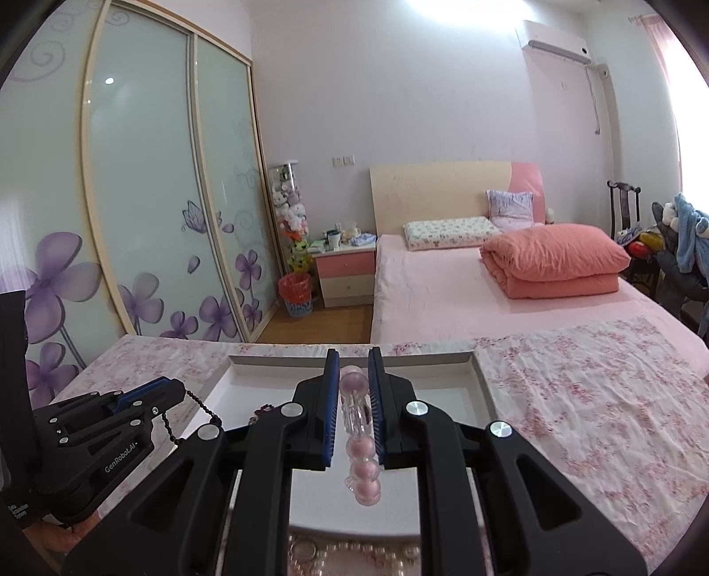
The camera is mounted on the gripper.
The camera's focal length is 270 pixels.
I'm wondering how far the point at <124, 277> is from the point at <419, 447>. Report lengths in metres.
roughly 1.223 metres
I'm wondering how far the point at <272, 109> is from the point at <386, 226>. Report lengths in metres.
roughly 1.419 metres
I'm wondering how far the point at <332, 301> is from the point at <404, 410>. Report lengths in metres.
roughly 2.062 metres
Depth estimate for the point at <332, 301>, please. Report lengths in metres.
About 2.125 metres from the camera.
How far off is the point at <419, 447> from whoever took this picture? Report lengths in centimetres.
That's 6.2 centimetres.
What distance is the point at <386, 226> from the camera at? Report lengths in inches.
That's 83.5 inches.
